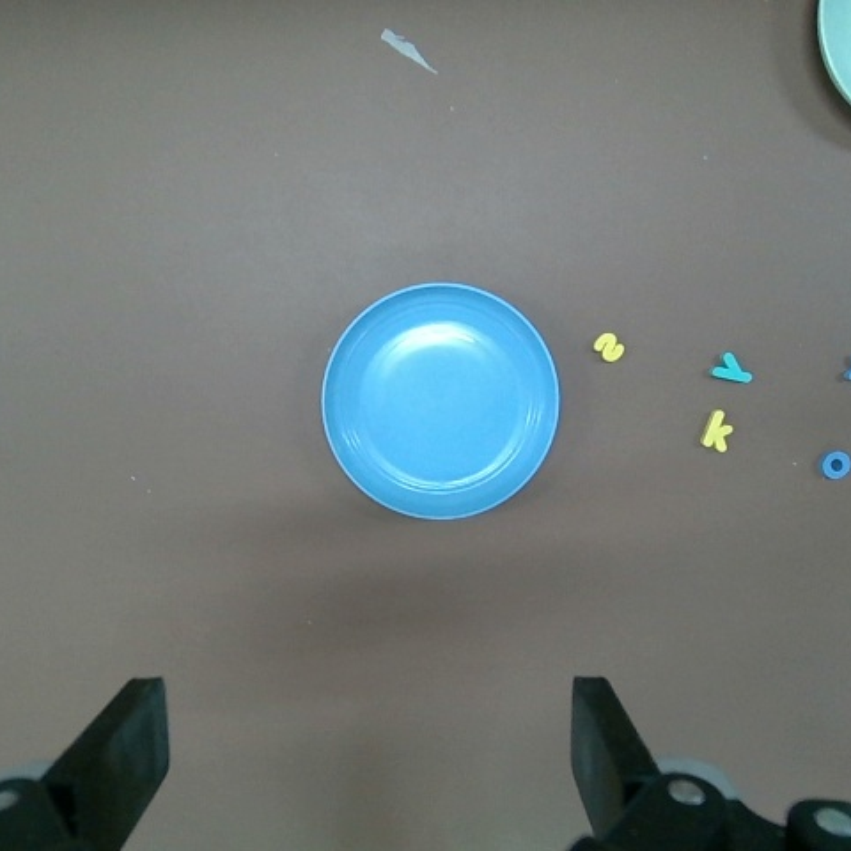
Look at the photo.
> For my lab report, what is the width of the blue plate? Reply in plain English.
I'd put it at 19.7 cm.
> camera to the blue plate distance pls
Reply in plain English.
Roughly 58.5 cm.
